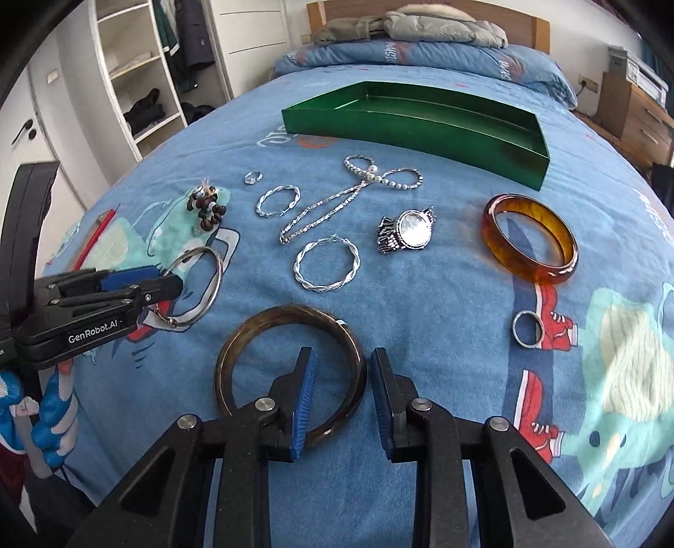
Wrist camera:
Which of the watch and the empty green tray is the camera farther from?
Answer:
empty green tray
If I drew a straight line from the watch at pixel (410, 229) to the empty green tray at pixel (421, 120), how long would it be? Report lengths in inches. Just the number.
Answer:
5.1
Measure the watch for me, longest side. Report lengths in inches. Just the number.
Answer:
1.4
